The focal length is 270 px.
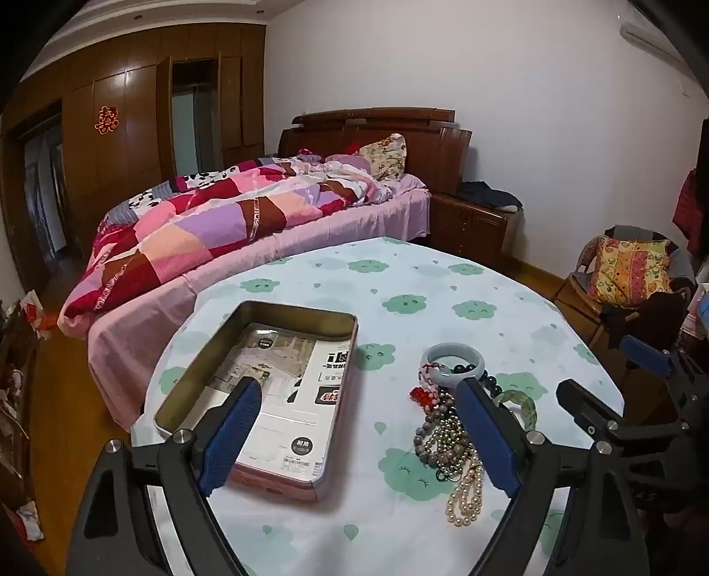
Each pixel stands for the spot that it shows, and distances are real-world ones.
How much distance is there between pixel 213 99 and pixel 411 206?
2.944m

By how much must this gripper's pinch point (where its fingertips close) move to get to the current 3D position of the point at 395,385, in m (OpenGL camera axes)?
(0.042, -0.052, -0.156)

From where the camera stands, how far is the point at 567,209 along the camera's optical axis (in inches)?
53.72

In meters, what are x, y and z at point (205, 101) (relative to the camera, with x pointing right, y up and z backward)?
(-1.997, 2.684, -2.410)

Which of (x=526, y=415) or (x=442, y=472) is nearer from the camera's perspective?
(x=442, y=472)

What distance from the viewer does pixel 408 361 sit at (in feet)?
1.039

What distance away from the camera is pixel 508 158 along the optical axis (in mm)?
1486

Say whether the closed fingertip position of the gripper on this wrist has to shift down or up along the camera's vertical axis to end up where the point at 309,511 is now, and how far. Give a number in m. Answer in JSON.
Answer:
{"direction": "down", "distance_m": 0.127}

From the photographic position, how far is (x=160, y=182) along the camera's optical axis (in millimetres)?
2314

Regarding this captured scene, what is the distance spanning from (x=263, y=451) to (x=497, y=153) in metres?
2.080

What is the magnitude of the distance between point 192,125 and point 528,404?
4.496m

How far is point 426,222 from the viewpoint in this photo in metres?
1.707

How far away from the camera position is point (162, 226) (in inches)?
31.21

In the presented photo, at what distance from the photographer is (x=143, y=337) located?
65.9 centimetres

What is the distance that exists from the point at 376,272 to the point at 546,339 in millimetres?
305

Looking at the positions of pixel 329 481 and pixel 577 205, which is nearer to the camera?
pixel 329 481

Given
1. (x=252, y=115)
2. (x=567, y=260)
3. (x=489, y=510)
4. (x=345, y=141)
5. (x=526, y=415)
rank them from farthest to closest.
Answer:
(x=252, y=115)
(x=345, y=141)
(x=567, y=260)
(x=526, y=415)
(x=489, y=510)

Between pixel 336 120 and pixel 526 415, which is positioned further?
pixel 336 120

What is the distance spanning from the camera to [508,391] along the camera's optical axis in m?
0.242

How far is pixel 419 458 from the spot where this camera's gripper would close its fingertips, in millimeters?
144

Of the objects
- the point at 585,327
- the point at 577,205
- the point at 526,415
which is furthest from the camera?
the point at 577,205

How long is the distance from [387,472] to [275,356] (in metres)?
0.186

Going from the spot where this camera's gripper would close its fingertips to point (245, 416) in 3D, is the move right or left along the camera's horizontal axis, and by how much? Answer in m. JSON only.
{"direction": "left", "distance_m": 0.043}

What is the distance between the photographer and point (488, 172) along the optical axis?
163.9 centimetres

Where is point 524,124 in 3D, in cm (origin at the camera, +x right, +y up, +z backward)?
(113.6, 122.7, -128.2)

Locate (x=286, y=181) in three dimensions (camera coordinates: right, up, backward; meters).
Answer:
(-0.372, 0.648, -1.294)

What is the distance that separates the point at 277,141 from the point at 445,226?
2623 mm
